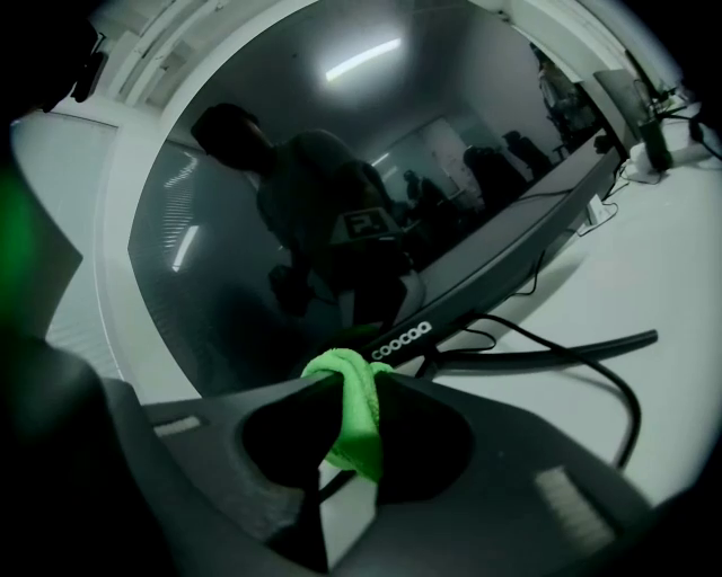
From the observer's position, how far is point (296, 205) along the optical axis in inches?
3.97

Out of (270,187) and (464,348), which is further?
(464,348)

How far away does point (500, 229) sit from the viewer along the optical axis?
8.8 centimetres

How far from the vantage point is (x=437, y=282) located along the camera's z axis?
0.101m

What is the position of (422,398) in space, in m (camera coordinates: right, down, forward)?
(0.025, 0.047, 0.064)

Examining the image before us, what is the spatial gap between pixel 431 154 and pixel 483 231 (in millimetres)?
58

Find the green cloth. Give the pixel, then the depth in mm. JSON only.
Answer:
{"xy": [357, 419], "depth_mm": 86}

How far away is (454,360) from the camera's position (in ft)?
0.565

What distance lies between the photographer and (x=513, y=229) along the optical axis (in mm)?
86

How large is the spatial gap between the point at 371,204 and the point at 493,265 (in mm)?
84

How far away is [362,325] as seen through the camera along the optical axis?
0.111 metres

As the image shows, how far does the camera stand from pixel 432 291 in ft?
0.334

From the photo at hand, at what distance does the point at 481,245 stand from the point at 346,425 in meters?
0.137

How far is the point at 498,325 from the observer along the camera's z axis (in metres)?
0.184

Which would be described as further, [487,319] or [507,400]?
[487,319]

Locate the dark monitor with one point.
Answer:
[271,214]

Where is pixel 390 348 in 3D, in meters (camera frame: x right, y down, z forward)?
(0.018, 0.040, 0.108)

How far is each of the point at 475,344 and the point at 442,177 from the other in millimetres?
193
